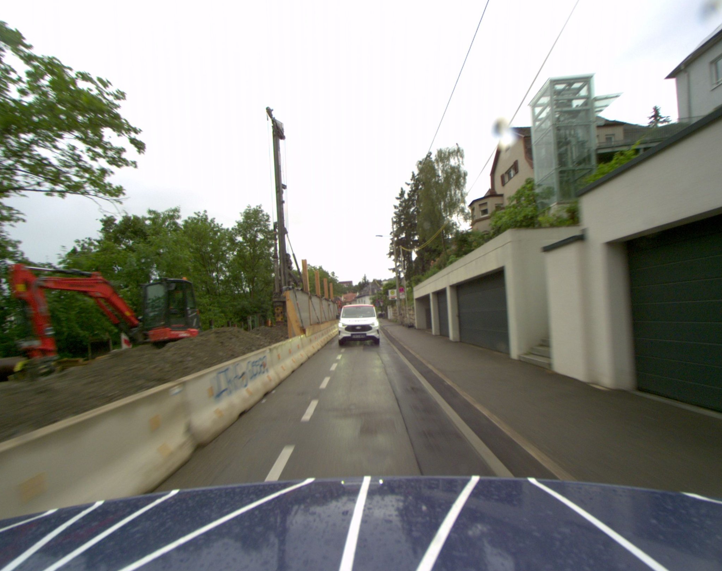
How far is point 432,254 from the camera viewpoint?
4012 cm

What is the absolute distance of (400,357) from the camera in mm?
10904

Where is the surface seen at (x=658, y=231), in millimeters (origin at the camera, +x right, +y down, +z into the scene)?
(3600, -643, 3875)

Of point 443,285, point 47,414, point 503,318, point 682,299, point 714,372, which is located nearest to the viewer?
point 47,414

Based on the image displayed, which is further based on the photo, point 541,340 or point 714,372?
point 541,340

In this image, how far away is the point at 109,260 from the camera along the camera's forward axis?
18.2 metres

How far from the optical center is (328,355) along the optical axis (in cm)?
1231

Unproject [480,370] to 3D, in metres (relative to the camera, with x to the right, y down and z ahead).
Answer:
(2.90, 2.09, 7.57)

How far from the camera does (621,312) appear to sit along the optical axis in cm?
464

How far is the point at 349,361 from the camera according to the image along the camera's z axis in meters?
10.6

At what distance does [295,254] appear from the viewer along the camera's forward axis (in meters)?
35.4

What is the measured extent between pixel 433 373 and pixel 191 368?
5434mm

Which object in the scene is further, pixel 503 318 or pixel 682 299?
pixel 503 318

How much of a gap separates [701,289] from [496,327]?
567 cm

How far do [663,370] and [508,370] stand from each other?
140 inches

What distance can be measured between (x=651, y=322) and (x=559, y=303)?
1.41 meters

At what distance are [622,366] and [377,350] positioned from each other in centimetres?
1048

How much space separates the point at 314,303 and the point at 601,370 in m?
13.4

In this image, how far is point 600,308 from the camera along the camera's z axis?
15.8ft

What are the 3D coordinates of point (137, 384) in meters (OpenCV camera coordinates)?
(-3.05, 1.36, 4.33)

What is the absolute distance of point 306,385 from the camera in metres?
7.35

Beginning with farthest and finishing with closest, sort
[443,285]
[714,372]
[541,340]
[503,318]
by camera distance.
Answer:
1. [443,285]
2. [503,318]
3. [541,340]
4. [714,372]

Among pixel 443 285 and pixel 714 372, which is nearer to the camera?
pixel 714 372
